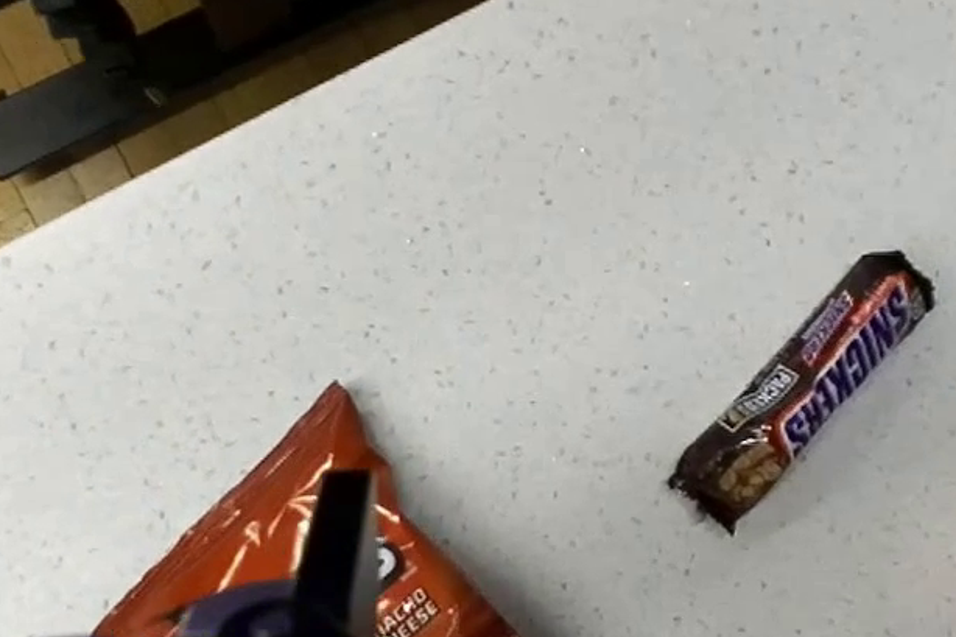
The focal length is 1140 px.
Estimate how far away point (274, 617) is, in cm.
11.7
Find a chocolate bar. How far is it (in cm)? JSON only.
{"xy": [732, 464], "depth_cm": 43.8}
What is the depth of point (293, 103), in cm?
43.0
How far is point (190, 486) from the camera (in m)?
0.436
